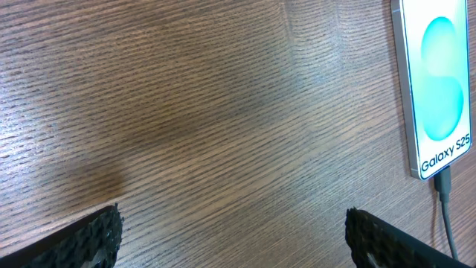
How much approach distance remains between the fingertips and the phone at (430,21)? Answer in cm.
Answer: 11.5 cm
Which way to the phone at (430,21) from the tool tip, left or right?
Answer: right
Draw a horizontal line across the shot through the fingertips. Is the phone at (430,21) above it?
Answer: yes
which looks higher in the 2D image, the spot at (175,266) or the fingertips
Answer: the fingertips
